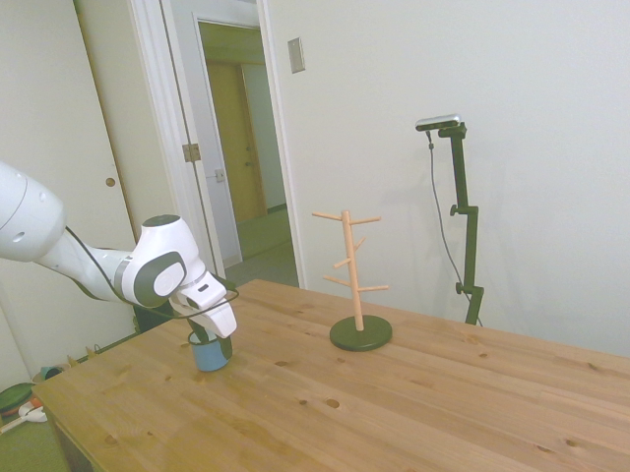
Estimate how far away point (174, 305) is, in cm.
87.6
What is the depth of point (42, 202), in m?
0.490
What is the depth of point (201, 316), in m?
0.799
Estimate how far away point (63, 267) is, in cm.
63.9
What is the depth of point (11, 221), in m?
0.458
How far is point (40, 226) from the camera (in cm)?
48.7
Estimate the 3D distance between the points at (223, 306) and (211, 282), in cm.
5.4
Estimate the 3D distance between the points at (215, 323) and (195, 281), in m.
0.089
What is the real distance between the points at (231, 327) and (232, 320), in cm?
1.6
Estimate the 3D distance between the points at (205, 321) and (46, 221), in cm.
37.8
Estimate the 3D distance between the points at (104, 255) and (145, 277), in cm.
11.7
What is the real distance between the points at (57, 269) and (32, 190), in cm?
20.1
